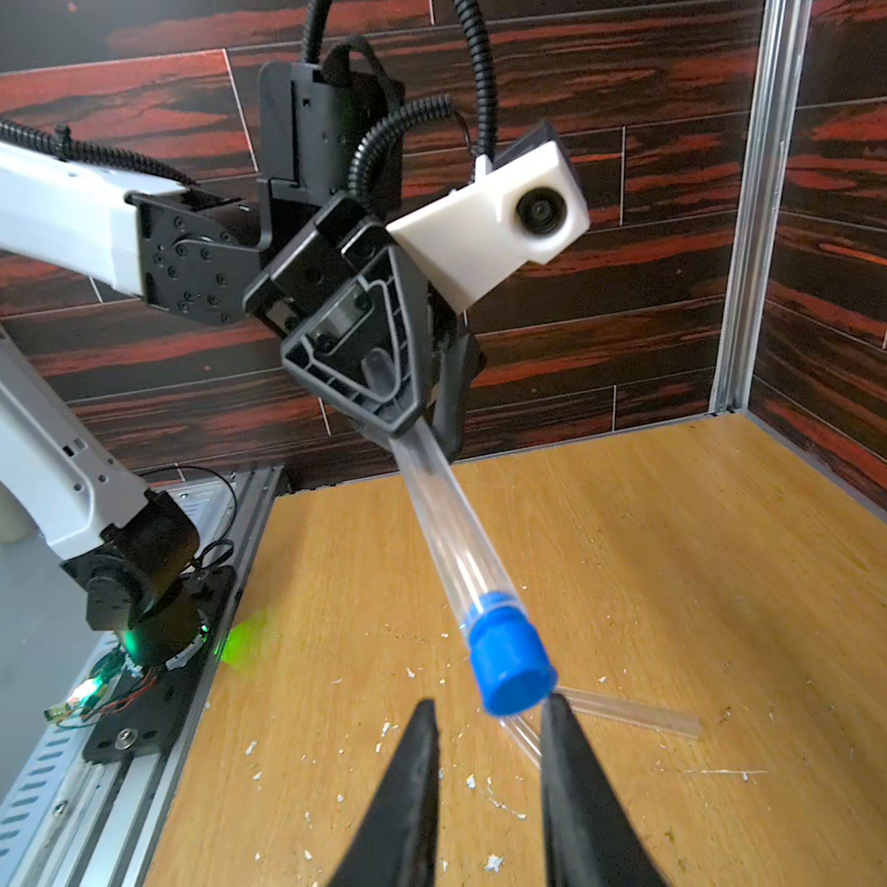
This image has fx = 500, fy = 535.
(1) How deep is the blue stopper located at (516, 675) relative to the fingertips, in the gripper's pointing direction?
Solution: 0.006 meters
